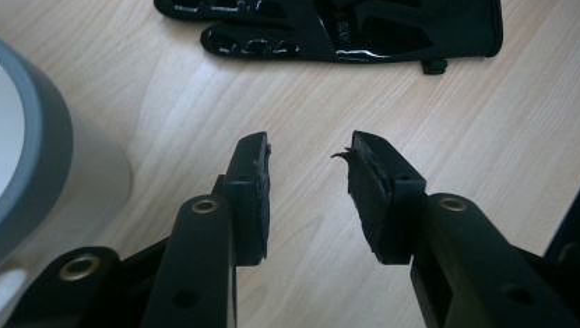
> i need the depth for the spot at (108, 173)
13.5 cm
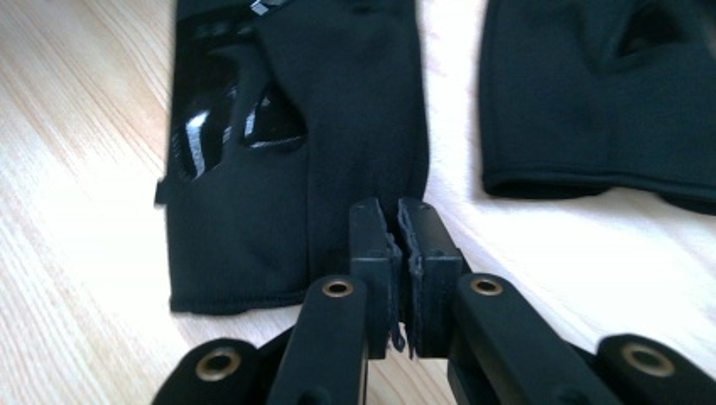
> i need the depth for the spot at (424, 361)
12.4 cm
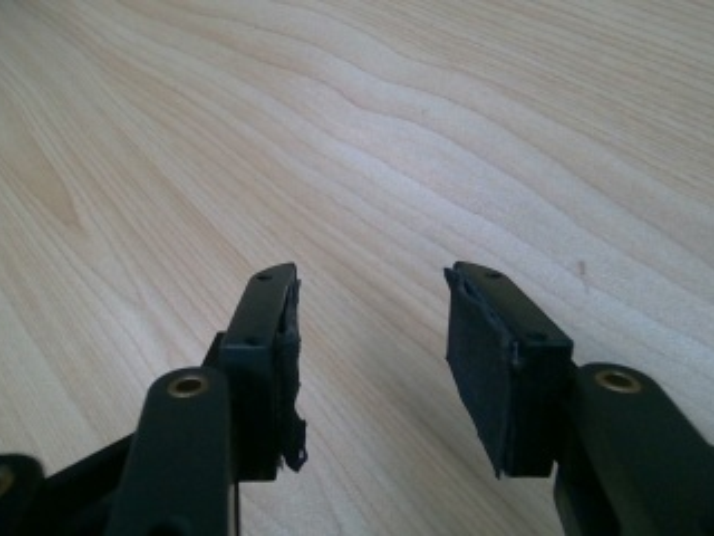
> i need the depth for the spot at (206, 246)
17.2 cm
